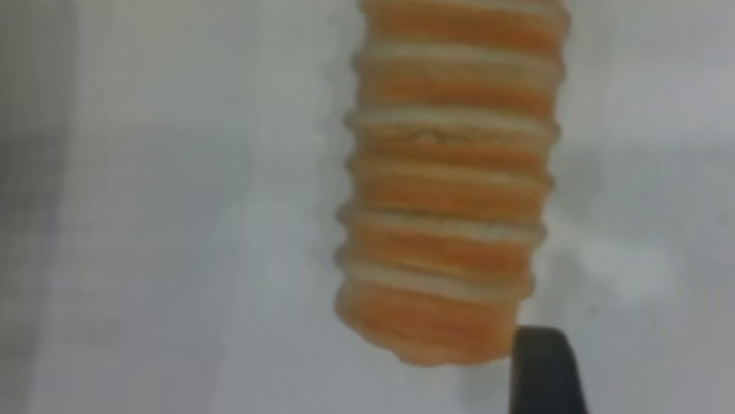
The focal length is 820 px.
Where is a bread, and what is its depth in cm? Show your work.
Pixel: (457, 63)
Edge pixels: (352, 112), (557, 130)
Apparent span = √((557 - 352)² + (130 - 112)²) = 206 px
Physical span ≈ 6.2 cm
Distance = focal length × physical span / apparent span = 820 × 6.2 / 206 = 24.7 cm
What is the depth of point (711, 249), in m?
0.258
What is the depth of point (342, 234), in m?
0.273
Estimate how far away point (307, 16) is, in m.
0.280
